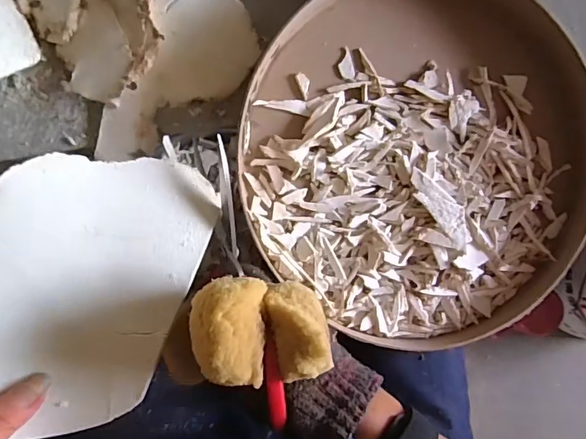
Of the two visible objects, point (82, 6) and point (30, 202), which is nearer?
point (30, 202)

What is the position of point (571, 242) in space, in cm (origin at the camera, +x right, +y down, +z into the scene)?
(24.9, 2.2, 41.4)

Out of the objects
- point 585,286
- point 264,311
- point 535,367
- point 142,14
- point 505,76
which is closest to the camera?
point 264,311

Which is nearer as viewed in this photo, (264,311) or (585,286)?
(264,311)

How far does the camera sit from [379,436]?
0.280m

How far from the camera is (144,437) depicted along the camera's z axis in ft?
1.300

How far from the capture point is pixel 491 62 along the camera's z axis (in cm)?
41.5

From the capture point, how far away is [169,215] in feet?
0.994

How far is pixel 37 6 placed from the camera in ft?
1.299

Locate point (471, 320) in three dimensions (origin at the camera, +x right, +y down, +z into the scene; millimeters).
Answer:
(162, 92, 418)

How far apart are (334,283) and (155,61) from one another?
231 millimetres

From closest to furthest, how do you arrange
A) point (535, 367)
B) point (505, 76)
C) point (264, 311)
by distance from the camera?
1. point (264, 311)
2. point (505, 76)
3. point (535, 367)

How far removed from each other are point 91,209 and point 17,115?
0.164 m

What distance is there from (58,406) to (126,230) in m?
0.112

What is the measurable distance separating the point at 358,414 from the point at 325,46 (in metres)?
0.286

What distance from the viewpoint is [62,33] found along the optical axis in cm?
39.1

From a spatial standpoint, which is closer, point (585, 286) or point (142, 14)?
point (142, 14)

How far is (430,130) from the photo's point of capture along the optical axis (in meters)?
0.410

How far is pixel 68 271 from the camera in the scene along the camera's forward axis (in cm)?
28.9

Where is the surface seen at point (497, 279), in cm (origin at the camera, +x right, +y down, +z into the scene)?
(18.5, 5.5, 41.9)

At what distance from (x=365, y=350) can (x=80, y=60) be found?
326 mm

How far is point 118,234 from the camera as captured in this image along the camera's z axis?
0.295 metres

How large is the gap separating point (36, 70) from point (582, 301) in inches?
33.04
